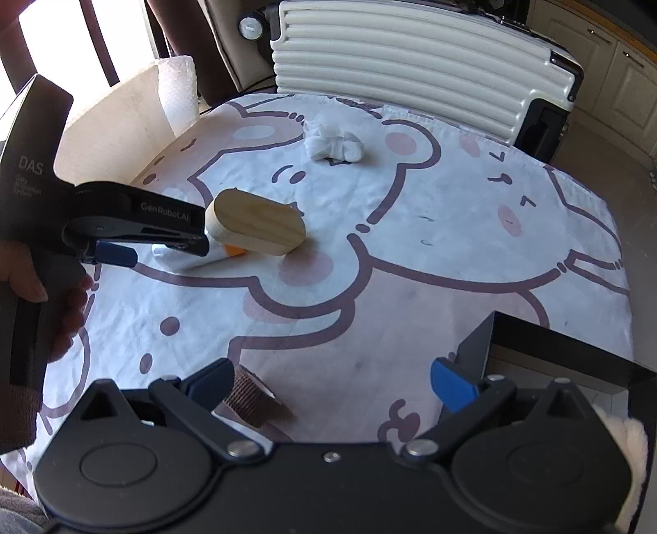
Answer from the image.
Give me the range from the camera to point (491, 229). Use millimeters. Just the number.
=> 299
Point (336, 107) and point (93, 249): which of them is farther from the lens?
=> point (336, 107)
From this vantage point, how far off is point (159, 219) (millimeters)? Just the number.
=> 141
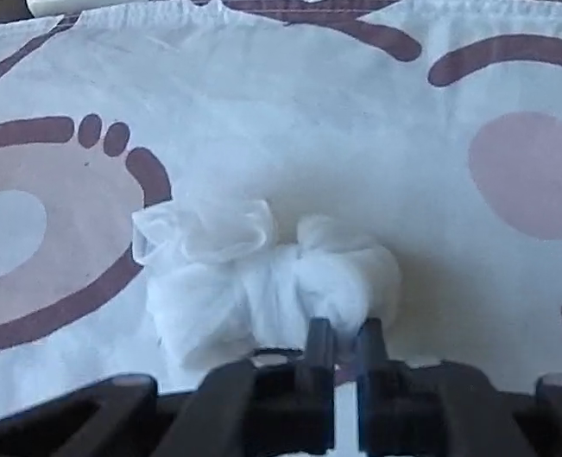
Give me the range from the camera to point (305, 180). Use millimeters. Just the number.
=> 217
Point (506, 324) and point (124, 261): which of them is farther from the lens?
=> point (124, 261)
From this vantage point, how far off is point (253, 203) (millimeters)? Just the number.
=> 167
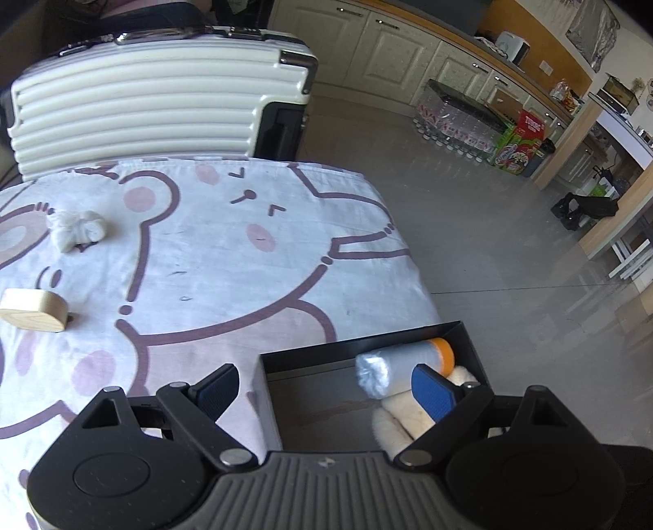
Give me the range from the camera to point (380, 305). Use millimeters. Just the number.
=> 346
Point (557, 285) and point (417, 350): which of them is farther from the lens?
=> point (557, 285)
From this vantage point, how far off is point (365, 272) (millimeters)? Just the number.
=> 367
